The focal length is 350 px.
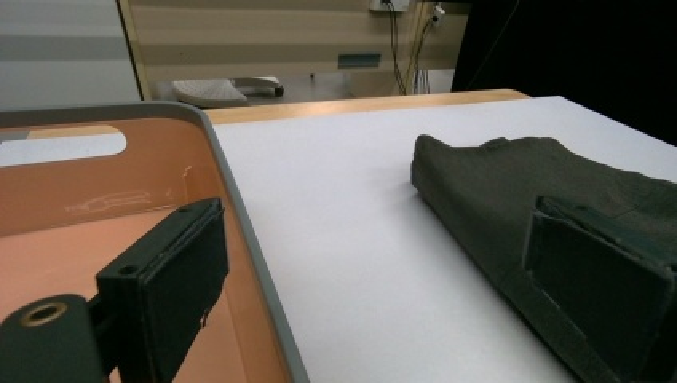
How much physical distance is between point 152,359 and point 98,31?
1.389 metres

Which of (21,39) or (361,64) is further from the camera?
(361,64)

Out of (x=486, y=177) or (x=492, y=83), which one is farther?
(x=492, y=83)

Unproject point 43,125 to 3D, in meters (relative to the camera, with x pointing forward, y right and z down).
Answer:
(0.216, -0.186, -0.042)

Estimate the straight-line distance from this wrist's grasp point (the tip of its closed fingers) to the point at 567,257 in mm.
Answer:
56

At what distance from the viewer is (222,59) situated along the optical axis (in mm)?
1349

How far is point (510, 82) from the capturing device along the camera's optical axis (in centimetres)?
147.0

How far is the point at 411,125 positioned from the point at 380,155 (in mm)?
102

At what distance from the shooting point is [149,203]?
0.274m

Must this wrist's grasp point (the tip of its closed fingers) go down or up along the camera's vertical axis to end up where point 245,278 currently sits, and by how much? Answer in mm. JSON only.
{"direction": "down", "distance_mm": 30}

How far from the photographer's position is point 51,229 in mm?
255

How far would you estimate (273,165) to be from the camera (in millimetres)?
354

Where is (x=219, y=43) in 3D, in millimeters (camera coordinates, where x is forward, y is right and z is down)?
(1310, -454, -561)

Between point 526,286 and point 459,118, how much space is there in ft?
1.097

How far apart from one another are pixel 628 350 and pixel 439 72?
6.286 ft

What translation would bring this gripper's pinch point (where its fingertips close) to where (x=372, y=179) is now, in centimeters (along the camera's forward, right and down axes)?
(23.5, 2.4, -2.0)

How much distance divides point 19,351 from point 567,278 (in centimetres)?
10.2

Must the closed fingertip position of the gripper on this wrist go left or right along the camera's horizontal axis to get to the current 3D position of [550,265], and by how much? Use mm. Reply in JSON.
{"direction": "right", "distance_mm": 41}

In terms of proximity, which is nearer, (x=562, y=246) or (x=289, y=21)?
(x=562, y=246)

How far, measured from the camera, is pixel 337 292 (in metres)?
0.232

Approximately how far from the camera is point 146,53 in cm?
123.0

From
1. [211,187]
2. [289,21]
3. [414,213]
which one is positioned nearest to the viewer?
[211,187]

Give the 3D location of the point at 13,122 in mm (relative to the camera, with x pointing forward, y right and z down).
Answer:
(211, -200, -43)

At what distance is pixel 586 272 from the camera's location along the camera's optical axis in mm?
73

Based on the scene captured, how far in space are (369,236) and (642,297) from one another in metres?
0.221

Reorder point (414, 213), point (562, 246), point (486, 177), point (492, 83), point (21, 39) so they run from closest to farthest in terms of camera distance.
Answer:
point (562, 246)
point (486, 177)
point (414, 213)
point (21, 39)
point (492, 83)

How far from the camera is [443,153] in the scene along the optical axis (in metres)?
0.304
